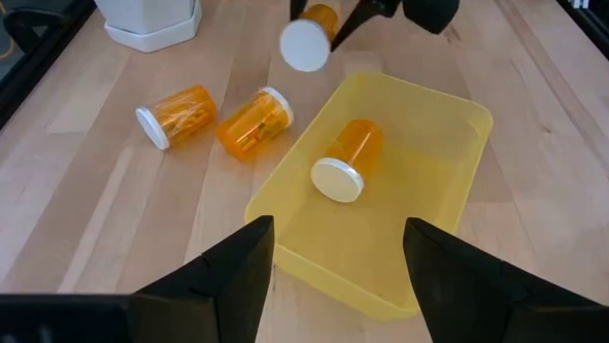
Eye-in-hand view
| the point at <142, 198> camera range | 31.0 cm |
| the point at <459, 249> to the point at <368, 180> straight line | 23.5 cm |
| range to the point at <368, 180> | 31.1 cm |
